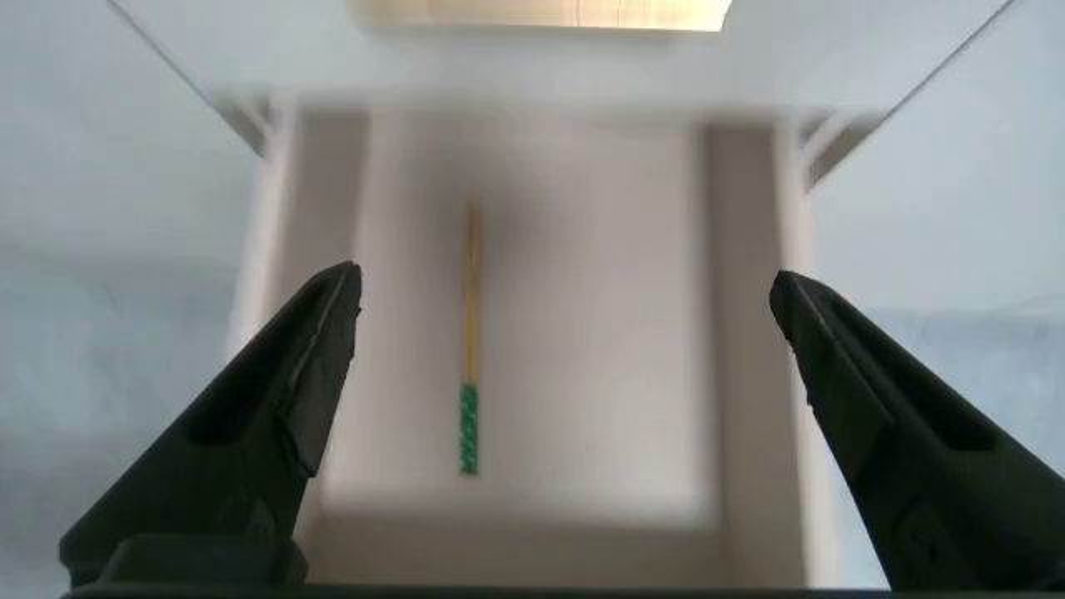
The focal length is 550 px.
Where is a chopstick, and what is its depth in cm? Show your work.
Location: (471, 340)
Edges: (468, 475), (472, 205)
Apparent size = √((472 − 468)² + (475 − 205)²) = 270 px
Actual size ≈ 23.2 cm
Distance from the camera = focal length × actual size / apparent size = 550 × 23.2 / 270 = 47.3 cm
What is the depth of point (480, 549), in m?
0.427
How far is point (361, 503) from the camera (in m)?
0.437
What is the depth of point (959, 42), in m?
0.267
